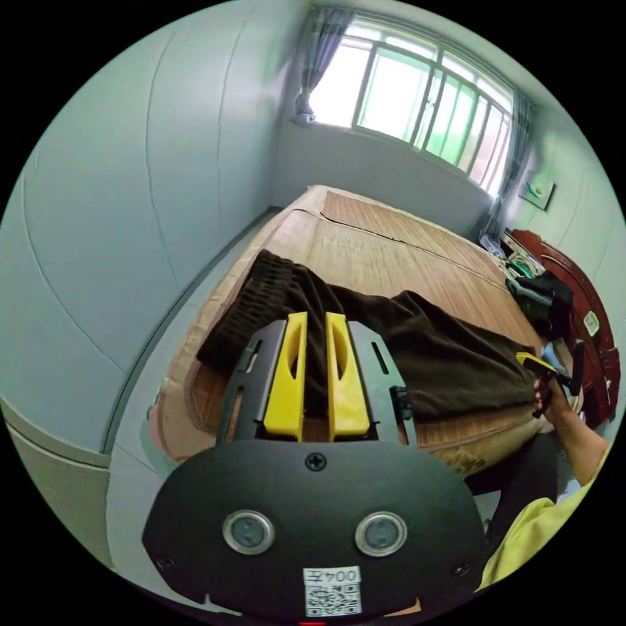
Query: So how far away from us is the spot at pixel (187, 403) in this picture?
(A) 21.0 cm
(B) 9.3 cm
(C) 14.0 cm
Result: A
